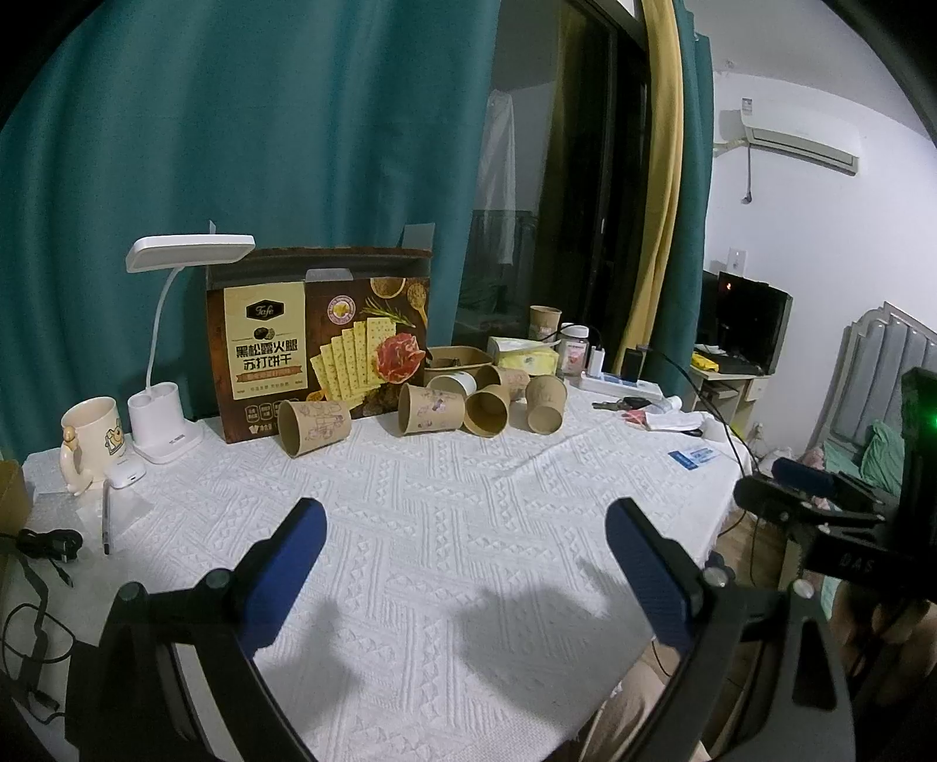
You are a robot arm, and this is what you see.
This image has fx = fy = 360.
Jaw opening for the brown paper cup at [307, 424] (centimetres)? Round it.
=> Around 6 cm, I'd say.
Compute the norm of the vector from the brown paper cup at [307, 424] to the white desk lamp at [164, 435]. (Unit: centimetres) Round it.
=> The distance is about 24 cm.
